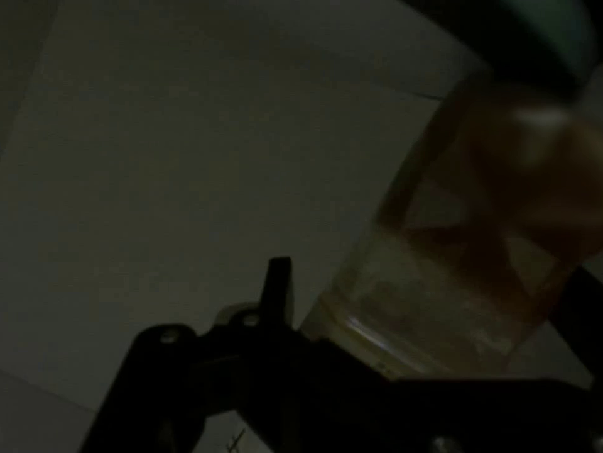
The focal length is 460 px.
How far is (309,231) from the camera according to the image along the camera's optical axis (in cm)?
36.1

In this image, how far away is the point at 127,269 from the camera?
0.38 metres

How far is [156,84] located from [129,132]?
4.2 cm

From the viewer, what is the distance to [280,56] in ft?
1.12

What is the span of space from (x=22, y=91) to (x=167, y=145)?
11.8 centimetres

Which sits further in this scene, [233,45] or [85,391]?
[85,391]

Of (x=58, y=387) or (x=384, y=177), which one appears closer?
(x=384, y=177)

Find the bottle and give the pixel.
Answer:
[468,240]

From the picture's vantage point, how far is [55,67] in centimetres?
36.9

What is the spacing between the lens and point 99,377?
0.40m

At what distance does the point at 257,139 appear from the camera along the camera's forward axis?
1.160ft

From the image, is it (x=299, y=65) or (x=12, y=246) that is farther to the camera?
(x=12, y=246)

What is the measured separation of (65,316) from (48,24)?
0.749 feet

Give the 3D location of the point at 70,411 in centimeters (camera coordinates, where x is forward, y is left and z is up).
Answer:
(39.8, 19.1, -15.4)

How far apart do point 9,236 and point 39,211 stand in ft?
0.11

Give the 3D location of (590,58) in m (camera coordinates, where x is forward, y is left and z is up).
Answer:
(0.124, -0.081, 0.047)

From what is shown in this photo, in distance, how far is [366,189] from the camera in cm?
35.0

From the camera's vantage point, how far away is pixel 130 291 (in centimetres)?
38.6
